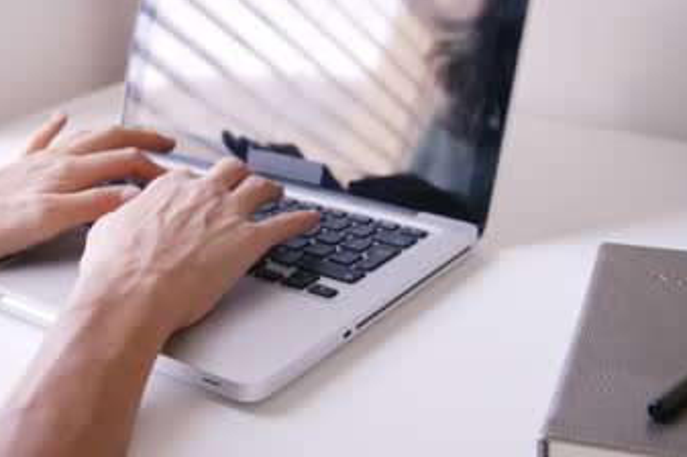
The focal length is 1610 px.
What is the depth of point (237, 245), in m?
0.958
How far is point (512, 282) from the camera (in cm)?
100.8
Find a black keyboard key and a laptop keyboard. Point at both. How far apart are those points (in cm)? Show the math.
Black keyboard key: pixel (333, 270), depth ≈ 96.9 cm
Laptop keyboard: pixel (331, 247), depth ≈ 100.0 cm
Gap in the image plane ≈ 1.2 cm
Depth gap = 100.0 - 96.9 = 3.1 cm
Straight-line distance = sqrt(gap in the image plane^2 + depth gap^2) = sqrt(1.2^2 + 3.1^2) = 3.3 cm
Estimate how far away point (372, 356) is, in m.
0.917
